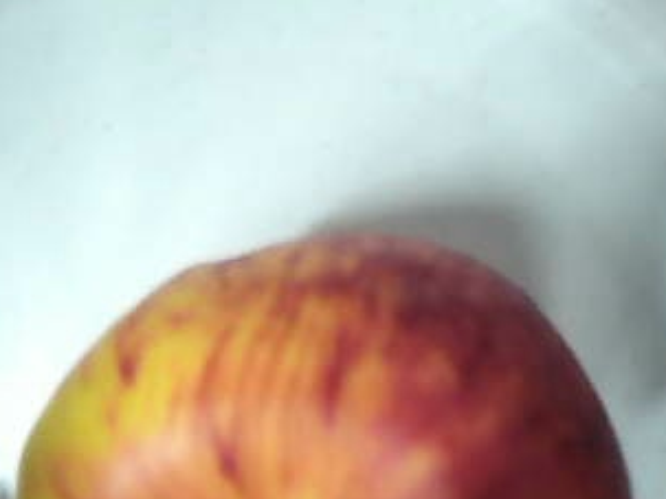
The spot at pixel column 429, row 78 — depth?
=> 15.7 centimetres
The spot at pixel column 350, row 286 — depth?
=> 9.9 centimetres
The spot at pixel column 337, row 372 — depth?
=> 9.2 centimetres
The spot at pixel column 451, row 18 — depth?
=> 15.6 centimetres
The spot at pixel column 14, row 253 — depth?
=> 16.4 centimetres
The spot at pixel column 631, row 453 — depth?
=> 15.4 centimetres
